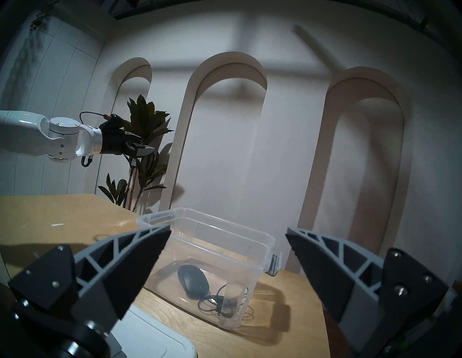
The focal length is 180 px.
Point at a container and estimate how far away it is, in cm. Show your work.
Location: (217, 245)
Endpoints: (182, 308), (211, 216)
Size in pixels = sqrt((211 - 182)**2 + (308 - 216)**2) = 96 px
True size ~ 23.4 cm
Depth = focal length * true size / size in pixels = 180 * 23.4 / 96 = 43.9 cm
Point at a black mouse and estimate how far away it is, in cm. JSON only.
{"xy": [193, 280], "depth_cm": 31.3}
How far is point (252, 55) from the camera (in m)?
1.53
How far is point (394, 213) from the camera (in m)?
1.23
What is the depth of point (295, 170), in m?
1.38
